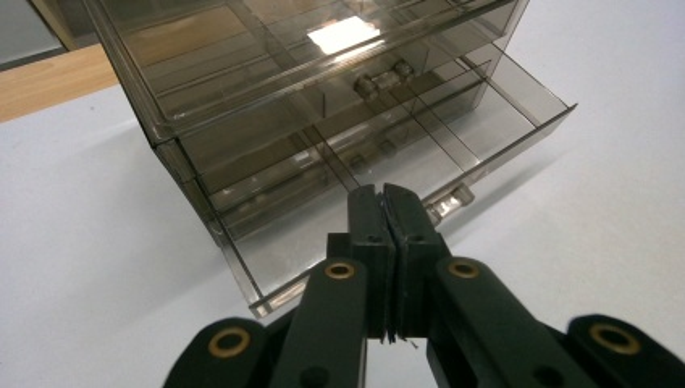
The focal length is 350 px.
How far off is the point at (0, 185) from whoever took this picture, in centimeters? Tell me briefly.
Close to 24.1 cm.
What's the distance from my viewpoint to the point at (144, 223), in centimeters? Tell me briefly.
Around 23.1 cm.
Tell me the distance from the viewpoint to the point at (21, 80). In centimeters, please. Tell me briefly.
It's 32.3 cm away.
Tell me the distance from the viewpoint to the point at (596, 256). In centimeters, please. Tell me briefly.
Approximately 23.6 cm.
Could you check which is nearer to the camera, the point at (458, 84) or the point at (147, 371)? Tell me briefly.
The point at (147, 371).
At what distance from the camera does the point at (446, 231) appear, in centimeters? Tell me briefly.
It's 24.0 cm away.
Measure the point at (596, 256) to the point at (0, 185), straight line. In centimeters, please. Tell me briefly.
About 41.1 cm apart.
